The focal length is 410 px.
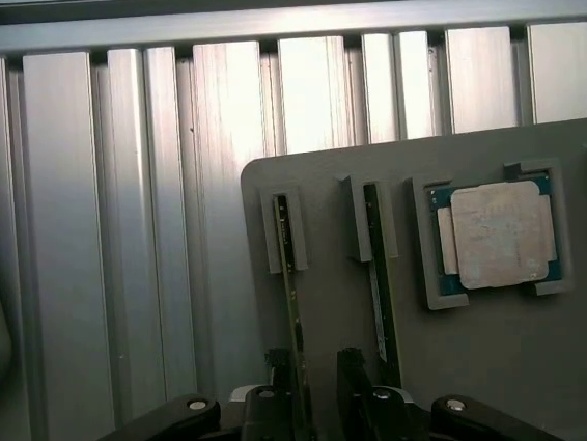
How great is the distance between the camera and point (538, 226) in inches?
6.82

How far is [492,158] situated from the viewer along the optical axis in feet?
0.61

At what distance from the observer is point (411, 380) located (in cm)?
18.4

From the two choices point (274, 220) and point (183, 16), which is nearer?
point (274, 220)

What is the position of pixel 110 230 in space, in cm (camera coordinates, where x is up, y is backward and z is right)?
(-0.5, -19.0, -8.6)

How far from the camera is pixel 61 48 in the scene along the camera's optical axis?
0.19 meters

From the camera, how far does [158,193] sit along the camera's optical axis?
19.1cm

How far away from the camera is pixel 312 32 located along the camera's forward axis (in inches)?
7.68

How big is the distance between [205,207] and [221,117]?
0.04 metres

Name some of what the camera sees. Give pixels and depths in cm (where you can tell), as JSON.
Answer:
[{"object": "tabletop", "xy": [81, 229], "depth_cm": 18.8}, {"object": "grey holder", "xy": [496, 385], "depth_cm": 18.5}, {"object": "ram", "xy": [290, 271]}]

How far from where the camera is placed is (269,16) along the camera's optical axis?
19.4 centimetres

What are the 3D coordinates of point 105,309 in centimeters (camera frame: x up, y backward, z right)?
(-4.2, -18.8, -8.8)

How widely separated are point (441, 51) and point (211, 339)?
17.6 cm

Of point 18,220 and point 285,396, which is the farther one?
point 18,220

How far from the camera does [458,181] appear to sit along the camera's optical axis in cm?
18.5

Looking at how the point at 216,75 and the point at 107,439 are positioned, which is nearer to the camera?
the point at 107,439

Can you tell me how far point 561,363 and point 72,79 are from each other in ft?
0.86
